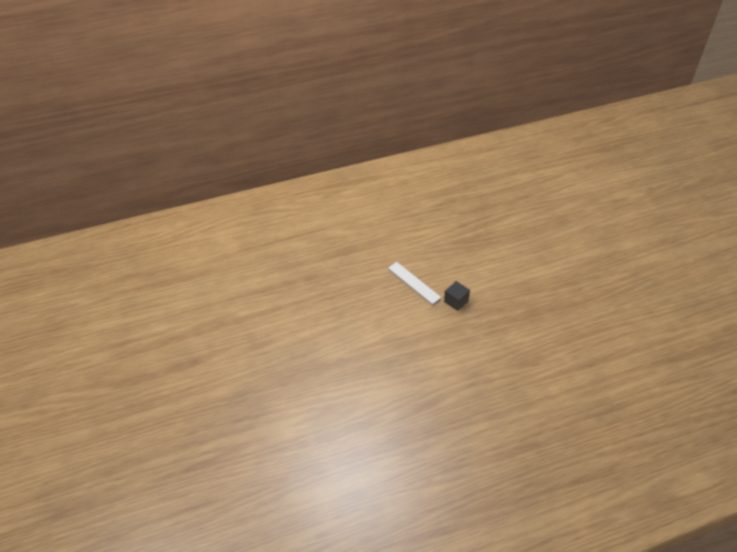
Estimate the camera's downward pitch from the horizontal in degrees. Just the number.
48
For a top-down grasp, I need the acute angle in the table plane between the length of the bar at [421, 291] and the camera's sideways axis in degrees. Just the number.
49
